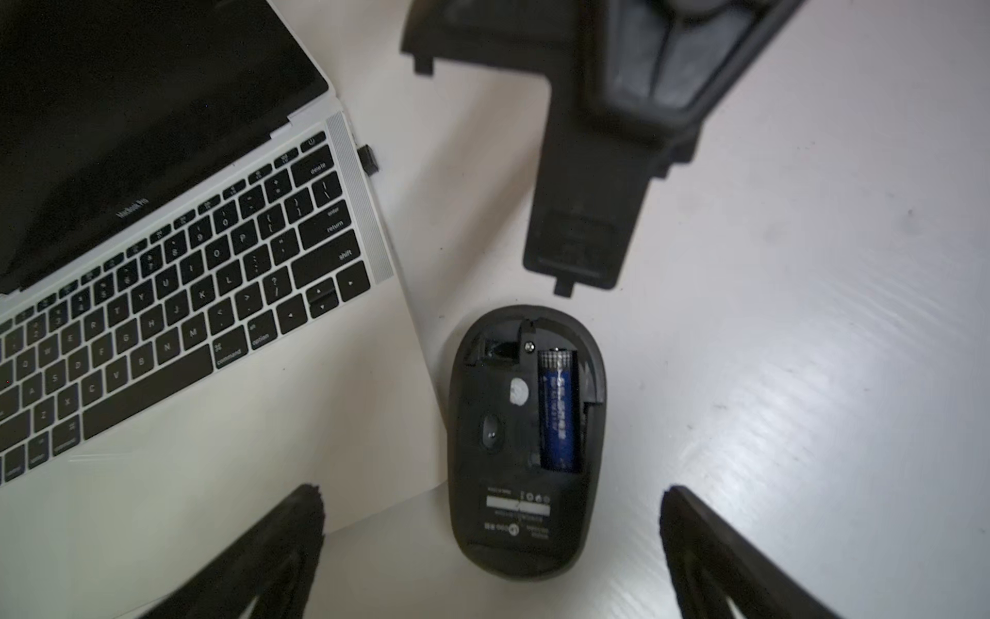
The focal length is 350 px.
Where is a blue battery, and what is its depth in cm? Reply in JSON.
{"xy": [559, 407], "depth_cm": 13.0}
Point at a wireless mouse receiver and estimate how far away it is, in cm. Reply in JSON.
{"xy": [368, 159], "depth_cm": 19.7}
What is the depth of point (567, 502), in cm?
12.6
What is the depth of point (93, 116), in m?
0.181
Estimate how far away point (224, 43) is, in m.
0.177
